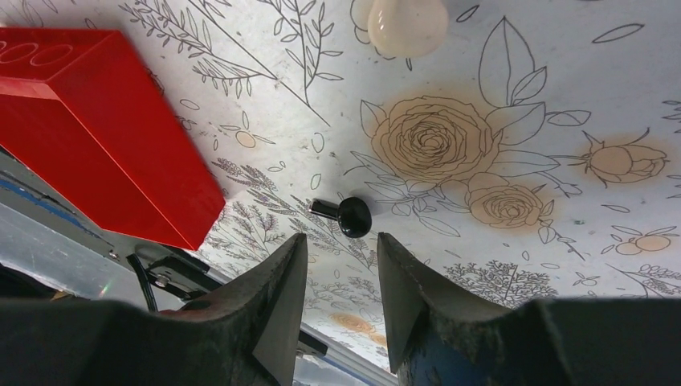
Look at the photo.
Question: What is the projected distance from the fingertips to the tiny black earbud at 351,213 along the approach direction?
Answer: 1.0 centimeters

